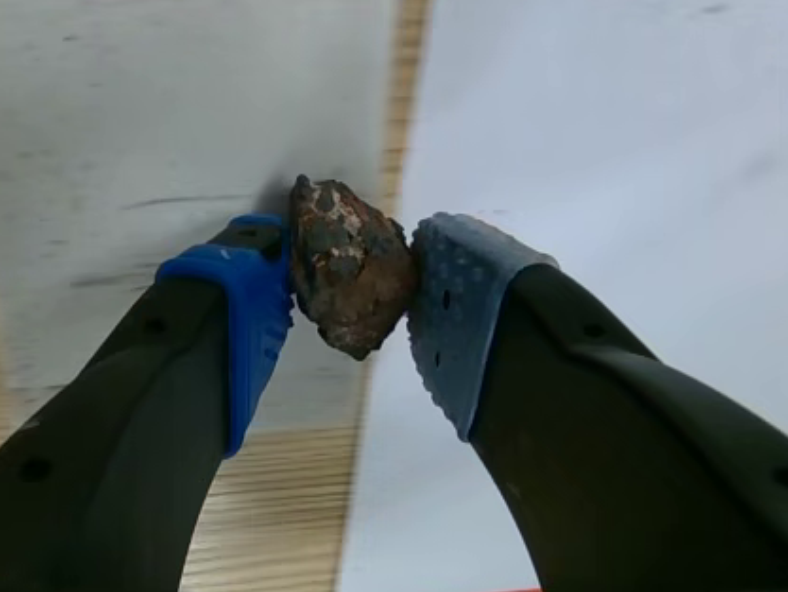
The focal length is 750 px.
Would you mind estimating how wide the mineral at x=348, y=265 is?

Around 0.025 meters across.

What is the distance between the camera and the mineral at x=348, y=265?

Estimated at 0.123 meters.

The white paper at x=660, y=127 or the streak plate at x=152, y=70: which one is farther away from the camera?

The white paper sits farther back.

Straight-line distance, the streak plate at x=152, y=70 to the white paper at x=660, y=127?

Straight line: 0.086 meters.

